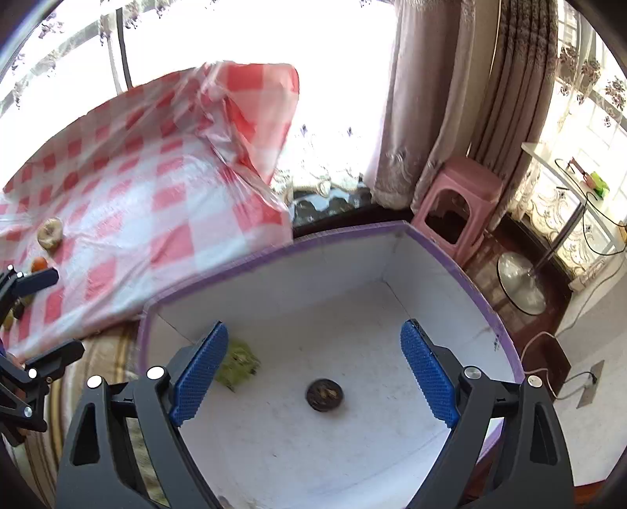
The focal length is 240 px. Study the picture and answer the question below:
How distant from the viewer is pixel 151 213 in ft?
0.922

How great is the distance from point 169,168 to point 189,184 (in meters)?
0.097

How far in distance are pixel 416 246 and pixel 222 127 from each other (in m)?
0.350

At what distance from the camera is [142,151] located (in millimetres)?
430

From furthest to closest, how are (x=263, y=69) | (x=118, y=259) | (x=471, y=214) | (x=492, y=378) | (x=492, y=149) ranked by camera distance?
(x=492, y=149) > (x=471, y=214) > (x=263, y=69) > (x=118, y=259) > (x=492, y=378)

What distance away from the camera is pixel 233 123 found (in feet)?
0.991

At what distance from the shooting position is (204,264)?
0.748 feet

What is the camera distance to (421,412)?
0.751 feet

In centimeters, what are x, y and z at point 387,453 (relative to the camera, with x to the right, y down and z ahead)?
(8.2, 22.2, 20.0)

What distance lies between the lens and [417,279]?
280 mm

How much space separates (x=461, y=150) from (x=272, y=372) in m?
1.295

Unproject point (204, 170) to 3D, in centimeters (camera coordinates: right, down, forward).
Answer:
(-17.8, -14.4, 34.1)

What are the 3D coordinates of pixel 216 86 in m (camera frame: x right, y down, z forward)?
(-0.152, -0.267, 0.277)

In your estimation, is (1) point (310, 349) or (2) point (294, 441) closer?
(2) point (294, 441)

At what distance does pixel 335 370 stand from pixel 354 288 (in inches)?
4.79

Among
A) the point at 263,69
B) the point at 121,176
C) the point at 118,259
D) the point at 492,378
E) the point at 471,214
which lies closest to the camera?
the point at 492,378

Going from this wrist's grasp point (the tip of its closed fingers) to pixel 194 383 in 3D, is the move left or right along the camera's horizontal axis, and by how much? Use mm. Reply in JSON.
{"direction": "left", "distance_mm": 46}

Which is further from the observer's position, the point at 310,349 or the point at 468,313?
the point at 310,349

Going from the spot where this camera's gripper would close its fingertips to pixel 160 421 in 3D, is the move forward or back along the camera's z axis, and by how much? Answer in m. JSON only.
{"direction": "back", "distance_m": 0.084}

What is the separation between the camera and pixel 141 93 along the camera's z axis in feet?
1.350

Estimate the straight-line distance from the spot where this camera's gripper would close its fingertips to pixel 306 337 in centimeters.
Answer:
17.8

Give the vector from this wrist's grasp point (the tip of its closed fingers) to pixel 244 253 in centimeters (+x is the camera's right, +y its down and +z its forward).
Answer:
(-7.3, -4.3, 10.7)

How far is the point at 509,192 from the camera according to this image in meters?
0.960

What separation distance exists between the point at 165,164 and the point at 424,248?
454mm

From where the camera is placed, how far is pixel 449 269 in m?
0.232

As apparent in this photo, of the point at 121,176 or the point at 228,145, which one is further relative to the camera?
the point at 121,176

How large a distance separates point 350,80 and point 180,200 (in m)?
0.843
